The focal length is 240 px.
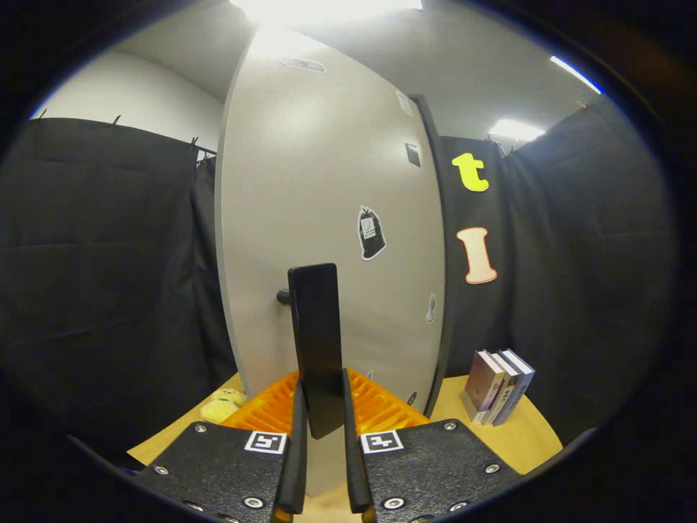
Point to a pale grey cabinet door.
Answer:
(324,181)

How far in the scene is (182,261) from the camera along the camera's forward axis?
3.043ft

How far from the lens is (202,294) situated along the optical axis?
3.116ft

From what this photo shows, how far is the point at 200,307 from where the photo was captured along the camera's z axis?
947 mm

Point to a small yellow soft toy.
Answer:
[223, 404]

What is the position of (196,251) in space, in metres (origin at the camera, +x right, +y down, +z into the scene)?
(-0.732, -0.062, 0.985)

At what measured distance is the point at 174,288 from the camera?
862 mm

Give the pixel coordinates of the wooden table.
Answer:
(527, 436)

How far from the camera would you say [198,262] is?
97.6 centimetres

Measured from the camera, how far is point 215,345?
93.4 centimetres

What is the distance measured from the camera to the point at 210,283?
951 millimetres

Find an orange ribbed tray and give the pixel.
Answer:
(266, 410)

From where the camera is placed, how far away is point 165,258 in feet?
2.756
